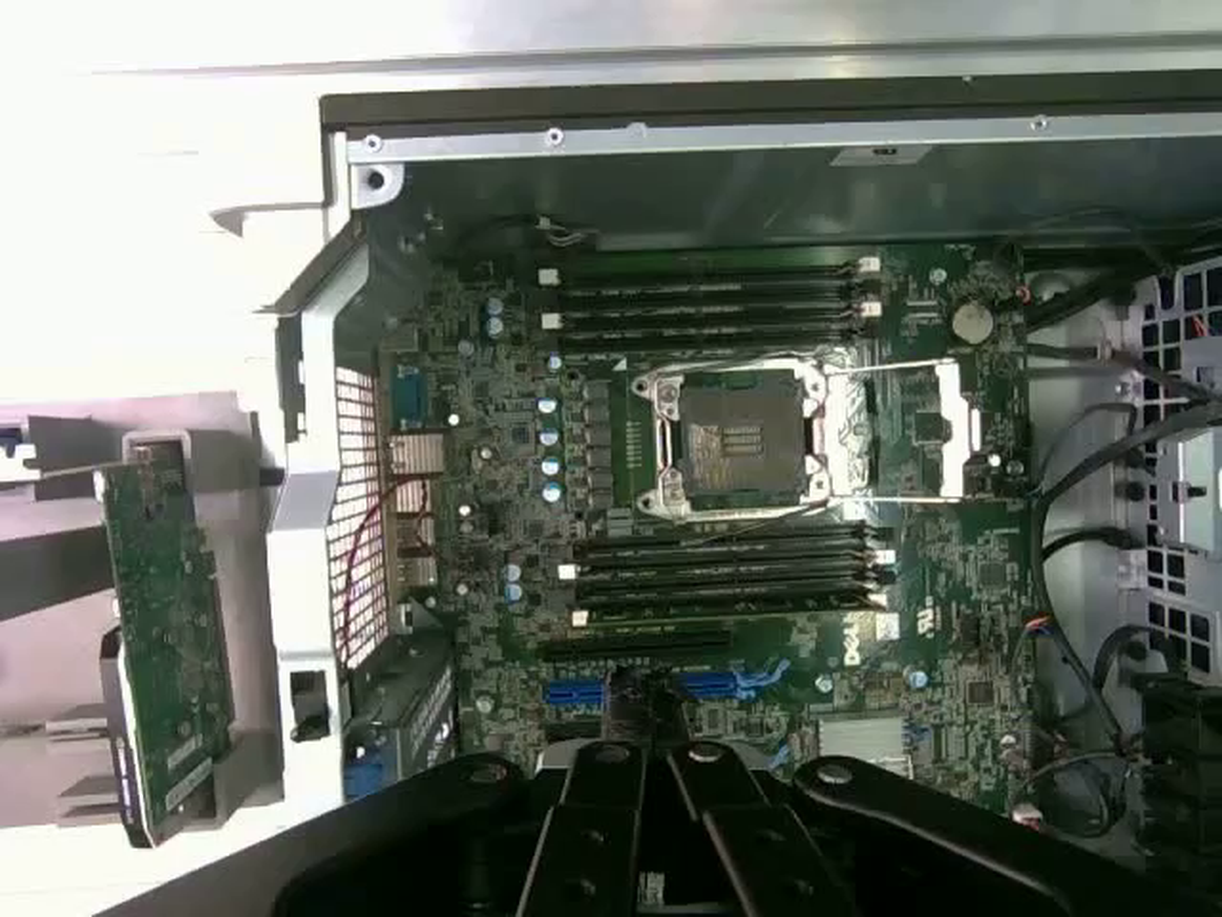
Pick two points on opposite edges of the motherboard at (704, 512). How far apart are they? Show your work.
True size ≈ 30.0 cm
Edges: (394, 496), (1023, 530)
Size in the image = sqrt((1023 - 394)^2 + (530 - 496)^2) = 630 px
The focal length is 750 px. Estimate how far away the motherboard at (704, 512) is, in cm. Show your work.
Distance = focal length * true size / size in the image = 750 * 30.0 / 630 = 35.7 cm
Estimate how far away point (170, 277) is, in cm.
37.0
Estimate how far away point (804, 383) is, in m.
0.357
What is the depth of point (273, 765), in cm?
37.2
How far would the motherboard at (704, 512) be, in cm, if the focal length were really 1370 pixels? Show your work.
Distance = focal length * true size / size in the image = 1370 * 30.0 / 630 = 65.2 cm
